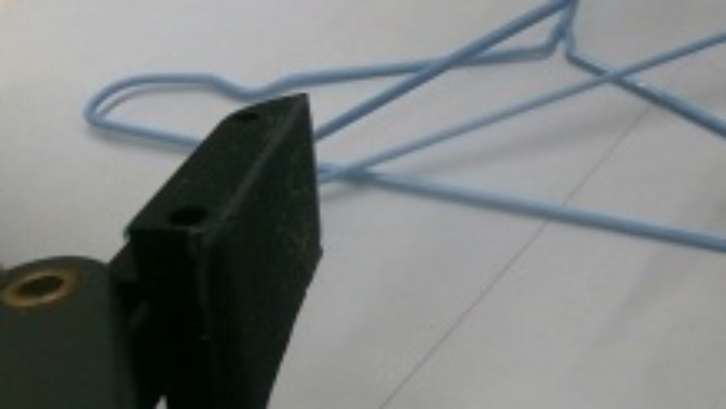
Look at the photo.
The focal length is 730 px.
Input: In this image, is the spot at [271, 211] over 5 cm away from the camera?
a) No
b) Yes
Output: b) Yes
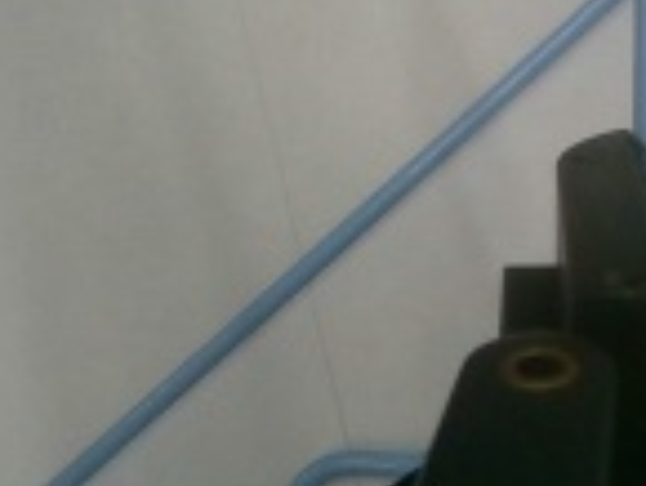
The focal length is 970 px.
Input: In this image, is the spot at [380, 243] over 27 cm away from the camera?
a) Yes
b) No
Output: b) No
